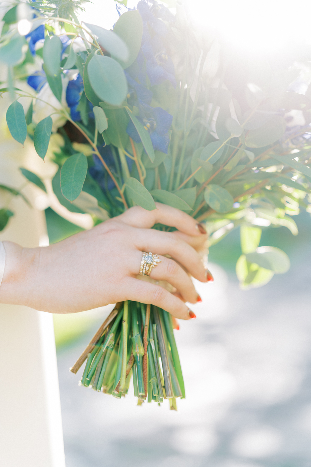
the bundle of stems width, estimated: 10 centimetres
the blue flower at <153, 126>_width: 4 centimetres
length of the eucalyptus leaf at <129, 34>: 4 centimetres
lens-to-bundle of stems distance: 44 centimetres
point-to-point distance the eucalyptus leaf at <129, 34>–the blue flower at <153, 126>: 8 centimetres
the eucalyptus leaf at <129, 34> physical width: 2 centimetres
